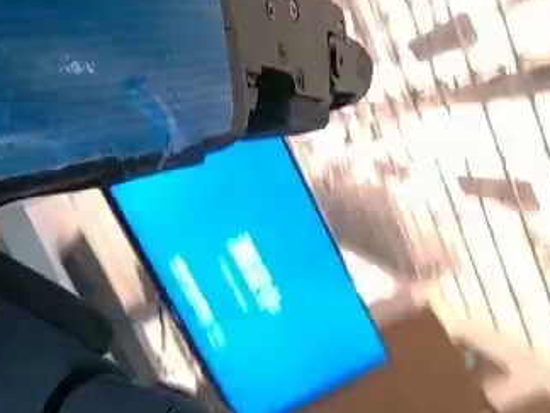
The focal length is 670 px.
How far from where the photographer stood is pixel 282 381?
1.284 meters

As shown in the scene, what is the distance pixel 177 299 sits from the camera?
123.0 cm

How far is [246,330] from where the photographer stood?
1.262 meters

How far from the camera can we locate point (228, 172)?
123.4 centimetres

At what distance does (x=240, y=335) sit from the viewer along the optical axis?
1.261m

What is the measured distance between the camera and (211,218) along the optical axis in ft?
4.045

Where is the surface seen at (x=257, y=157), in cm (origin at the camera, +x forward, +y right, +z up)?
(124.4, -3.4, 8.9)

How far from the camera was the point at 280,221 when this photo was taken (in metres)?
1.261

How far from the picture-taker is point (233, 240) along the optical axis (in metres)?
1.245

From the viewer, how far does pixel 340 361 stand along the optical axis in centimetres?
130.8

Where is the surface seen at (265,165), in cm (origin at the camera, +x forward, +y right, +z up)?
(124.9, -1.9, 7.3)

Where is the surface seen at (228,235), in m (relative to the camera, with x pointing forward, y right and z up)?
(1.242, -0.088, -0.055)
